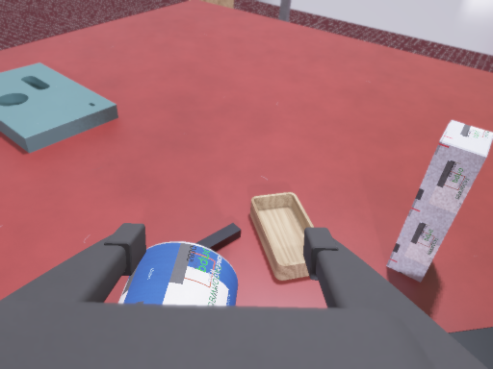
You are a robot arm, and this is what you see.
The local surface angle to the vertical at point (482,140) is 90 degrees.
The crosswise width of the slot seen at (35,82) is 17 mm.
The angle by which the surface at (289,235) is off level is 0 degrees.
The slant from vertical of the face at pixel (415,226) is 0 degrees.
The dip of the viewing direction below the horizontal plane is 38 degrees.
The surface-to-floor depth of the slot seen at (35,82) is 14 mm.
